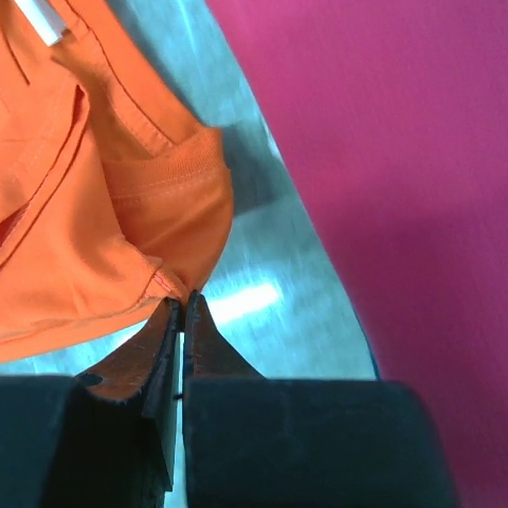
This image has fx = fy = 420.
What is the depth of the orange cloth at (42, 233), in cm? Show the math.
Actual size ≈ 16.4 cm
Edge pixels: (42, 41), (42, 351)
Size in pixels = 351 - 41 = 310 px
Depth = focal length · actual size / size in pixels = 420 · 16.4 / 310 = 22.2 cm
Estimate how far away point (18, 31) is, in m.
0.206
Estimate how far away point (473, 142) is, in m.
0.160
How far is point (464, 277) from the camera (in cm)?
17.3
